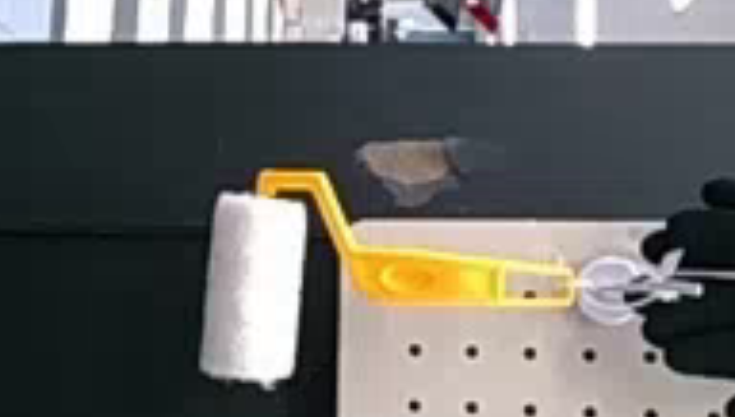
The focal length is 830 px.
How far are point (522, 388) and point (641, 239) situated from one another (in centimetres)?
9.6

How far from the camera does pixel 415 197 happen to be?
19.43 inches

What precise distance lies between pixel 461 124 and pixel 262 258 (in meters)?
0.178

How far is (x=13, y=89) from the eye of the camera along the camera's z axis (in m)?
0.501

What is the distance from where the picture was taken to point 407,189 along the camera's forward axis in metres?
0.495

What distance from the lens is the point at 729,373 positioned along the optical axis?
0.371m

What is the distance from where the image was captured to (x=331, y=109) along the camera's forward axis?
506mm

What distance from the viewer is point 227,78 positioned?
508mm

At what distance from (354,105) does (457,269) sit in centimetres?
16.9

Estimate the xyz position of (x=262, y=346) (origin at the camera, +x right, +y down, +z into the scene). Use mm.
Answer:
(-49, 63, 376)

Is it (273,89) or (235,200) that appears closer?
(235,200)

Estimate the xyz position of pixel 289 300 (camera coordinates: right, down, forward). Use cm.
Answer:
(-3.7, 4.3, 38.4)

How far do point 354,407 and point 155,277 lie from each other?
13.7 cm

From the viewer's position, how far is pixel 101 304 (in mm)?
469

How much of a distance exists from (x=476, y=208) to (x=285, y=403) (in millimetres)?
157

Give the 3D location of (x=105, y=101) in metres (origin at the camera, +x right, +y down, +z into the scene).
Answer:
(-0.164, -0.067, 0.502)

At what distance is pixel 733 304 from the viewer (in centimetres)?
37.1

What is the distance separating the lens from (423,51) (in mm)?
517

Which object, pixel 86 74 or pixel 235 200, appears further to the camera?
pixel 86 74

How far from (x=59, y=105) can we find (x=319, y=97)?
0.162 metres
